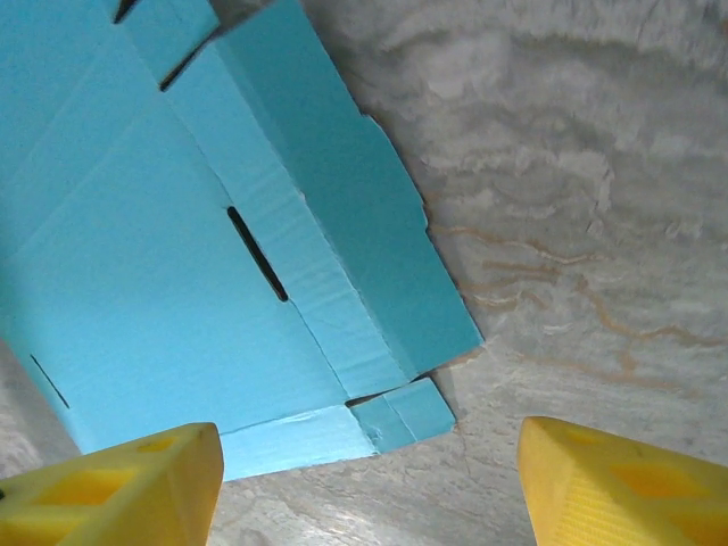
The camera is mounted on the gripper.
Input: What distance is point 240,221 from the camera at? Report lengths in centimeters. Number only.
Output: 15.6
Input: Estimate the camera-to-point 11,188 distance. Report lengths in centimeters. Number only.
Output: 21.2
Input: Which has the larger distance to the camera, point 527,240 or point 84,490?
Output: point 527,240
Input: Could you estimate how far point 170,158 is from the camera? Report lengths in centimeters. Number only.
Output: 16.0
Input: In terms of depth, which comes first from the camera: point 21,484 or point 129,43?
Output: point 21,484
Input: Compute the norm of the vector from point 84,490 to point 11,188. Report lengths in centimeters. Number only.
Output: 20.2
